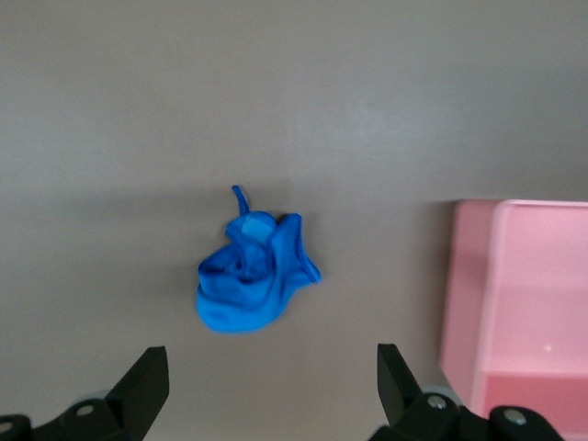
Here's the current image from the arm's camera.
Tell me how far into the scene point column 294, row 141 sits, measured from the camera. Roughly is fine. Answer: 39 cm
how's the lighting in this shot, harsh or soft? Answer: It's fairly soft and a bit dim, with only faint shadows.
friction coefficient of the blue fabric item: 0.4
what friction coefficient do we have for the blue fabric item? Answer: 0.4
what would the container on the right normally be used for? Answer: It's normally used for holding or storing small items.
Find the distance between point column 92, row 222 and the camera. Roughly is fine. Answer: 40 cm
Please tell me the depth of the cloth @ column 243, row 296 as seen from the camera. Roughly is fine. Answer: 38 cm
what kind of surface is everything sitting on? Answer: A plain, smooth grey surface.
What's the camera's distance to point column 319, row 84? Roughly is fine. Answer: 38 cm
